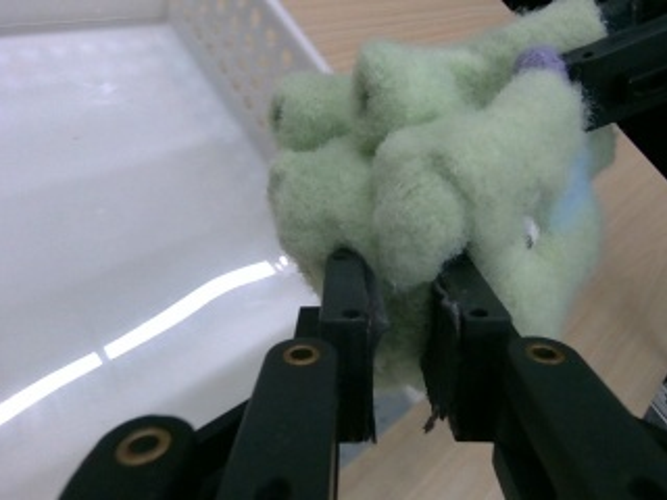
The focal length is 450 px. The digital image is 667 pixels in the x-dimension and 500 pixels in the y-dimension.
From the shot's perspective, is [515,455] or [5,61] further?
[5,61]

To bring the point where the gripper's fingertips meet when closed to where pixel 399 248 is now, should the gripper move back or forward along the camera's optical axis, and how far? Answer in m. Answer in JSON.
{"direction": "back", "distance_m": 0.035}

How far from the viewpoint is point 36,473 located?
0.563 ft

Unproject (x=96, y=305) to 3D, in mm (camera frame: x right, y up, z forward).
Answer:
(-105, -25, 208)

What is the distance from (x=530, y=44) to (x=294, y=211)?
0.091 meters

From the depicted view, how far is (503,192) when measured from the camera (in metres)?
0.078

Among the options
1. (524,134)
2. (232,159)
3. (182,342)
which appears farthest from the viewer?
(232,159)

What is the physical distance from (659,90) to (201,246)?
0.204 meters

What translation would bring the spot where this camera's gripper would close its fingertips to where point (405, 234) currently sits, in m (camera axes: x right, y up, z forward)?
(-0.004, 0.010, -0.037)

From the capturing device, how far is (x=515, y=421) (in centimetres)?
6.2

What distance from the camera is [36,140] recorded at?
0.770 feet

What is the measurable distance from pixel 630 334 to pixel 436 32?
323 mm

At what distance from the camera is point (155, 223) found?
0.775 feet

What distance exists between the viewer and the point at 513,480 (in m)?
0.059

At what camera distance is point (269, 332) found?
231 millimetres

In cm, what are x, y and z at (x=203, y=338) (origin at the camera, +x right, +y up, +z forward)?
(-6.1, -4.2, 21.8)

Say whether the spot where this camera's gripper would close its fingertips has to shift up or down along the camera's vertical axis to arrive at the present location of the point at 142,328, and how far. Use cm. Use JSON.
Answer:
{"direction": "down", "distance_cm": 2.8}

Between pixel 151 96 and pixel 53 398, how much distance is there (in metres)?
0.174

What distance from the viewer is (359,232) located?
85 millimetres

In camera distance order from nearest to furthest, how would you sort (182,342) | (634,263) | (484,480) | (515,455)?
(515,455), (182,342), (484,480), (634,263)

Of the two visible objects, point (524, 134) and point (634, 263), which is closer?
point (524, 134)

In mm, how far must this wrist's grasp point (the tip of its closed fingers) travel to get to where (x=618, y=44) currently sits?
92

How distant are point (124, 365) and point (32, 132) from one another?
0.131 metres

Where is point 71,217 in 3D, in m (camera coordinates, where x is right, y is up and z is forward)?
(-0.125, 0.015, 0.222)

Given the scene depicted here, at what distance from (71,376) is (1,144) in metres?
0.122

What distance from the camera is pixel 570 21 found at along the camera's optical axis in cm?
13.2

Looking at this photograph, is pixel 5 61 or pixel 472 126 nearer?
pixel 472 126
